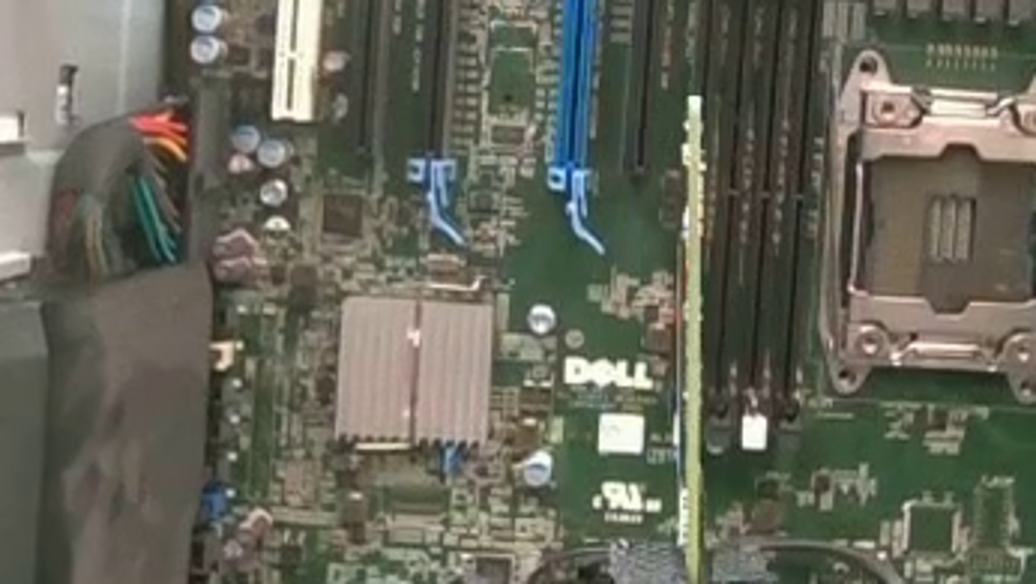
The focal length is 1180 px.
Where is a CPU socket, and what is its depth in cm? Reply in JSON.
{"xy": [944, 271], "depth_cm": 35.7}
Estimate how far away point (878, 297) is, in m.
0.355
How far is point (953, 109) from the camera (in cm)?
35.4
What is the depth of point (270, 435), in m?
0.355
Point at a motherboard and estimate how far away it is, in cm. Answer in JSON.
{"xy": [666, 70], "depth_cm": 35.6}
